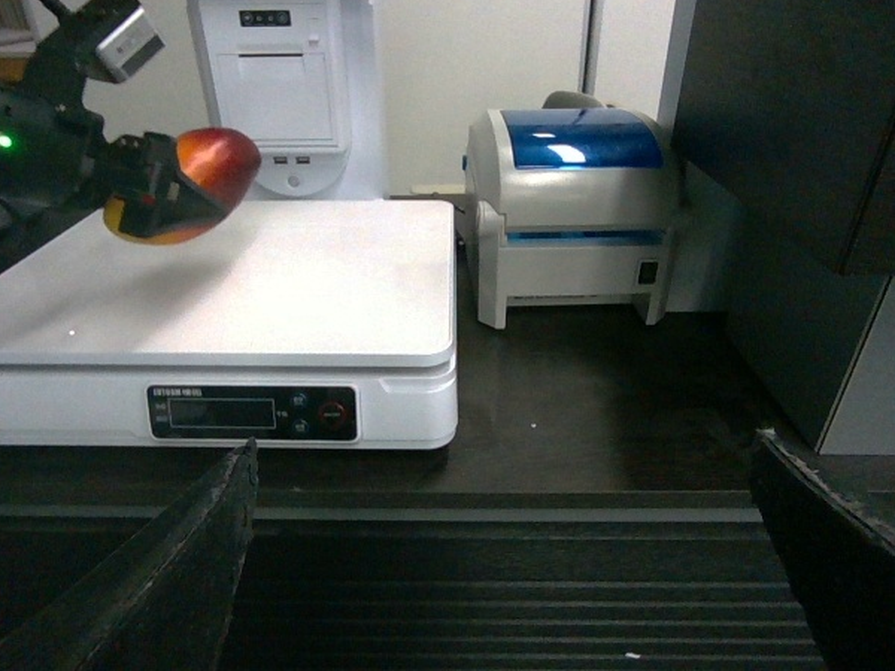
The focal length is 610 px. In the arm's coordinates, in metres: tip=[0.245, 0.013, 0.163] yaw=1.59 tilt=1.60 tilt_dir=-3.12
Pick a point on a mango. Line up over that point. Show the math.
Mango: at (221, 161)
Going straight down, the gripper lands: below the picture
Offset right in the picture ≈ -0.159 m
Offset up in the picture ≈ 0.314 m
Picture right, in the arm's axes = (cos(yaw), sin(yaw)) = (cos(1.59), sin(1.59)) = (-0.019, 1.000)
Picture up, in the arm's axes = (-sin(yaw), cos(yaw)) = (-1.000, -0.019)
Move = offset right × picture right + offset up × picture up = -0.159 × (-0.019, 1.000) + 0.314 × (-1.000, -0.019) = (-0.311, -0.165) m
Target = tip + move = (0.245, 0.013) + (-0.311, -0.165) = (-0.066, -0.152) m
Length of the move = √((-0.311)² + (-0.165)²) = 0.352 m
Lined up to begin with (within 0.02 m)? 0.352 ≥ 0.02, so no
